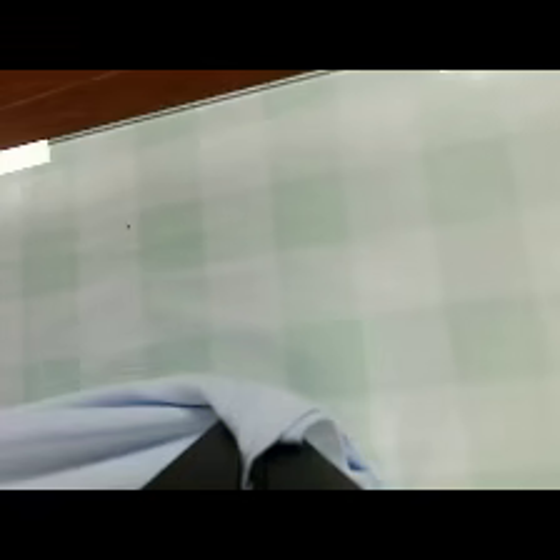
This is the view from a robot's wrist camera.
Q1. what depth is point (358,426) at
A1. approximately 10.9 inches

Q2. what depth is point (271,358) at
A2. approximately 11.6 inches

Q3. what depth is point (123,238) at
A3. approximately 13.1 inches

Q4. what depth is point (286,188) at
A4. approximately 12.1 inches

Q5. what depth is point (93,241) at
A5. approximately 13.3 inches

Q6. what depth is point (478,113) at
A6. approximately 11.2 inches

